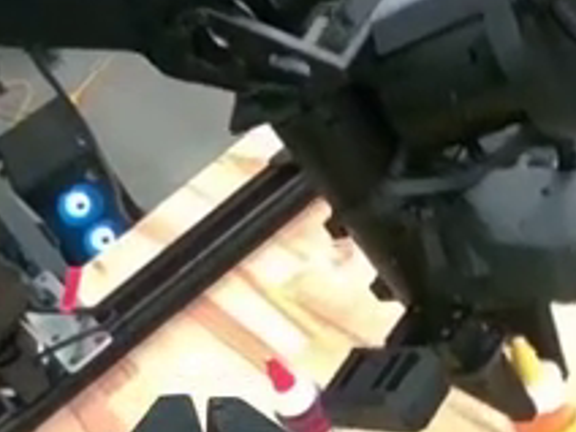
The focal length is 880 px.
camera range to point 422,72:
0.350 m
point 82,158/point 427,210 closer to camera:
point 427,210
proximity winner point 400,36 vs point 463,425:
point 400,36
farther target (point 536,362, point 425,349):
point 536,362
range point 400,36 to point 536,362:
0.194 m
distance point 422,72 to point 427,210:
0.067 m
